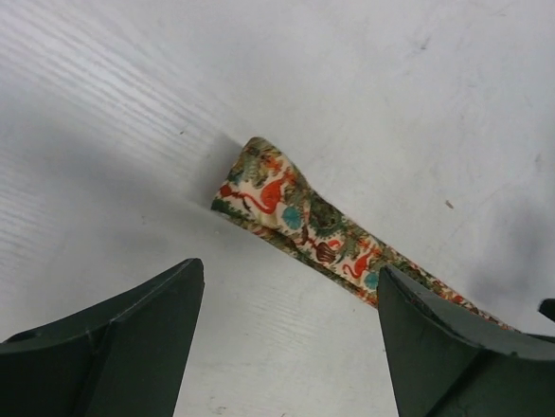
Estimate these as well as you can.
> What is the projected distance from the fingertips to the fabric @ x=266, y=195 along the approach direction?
~4.3 centimeters.
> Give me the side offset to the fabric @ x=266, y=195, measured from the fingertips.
1.2 centimeters to the left.
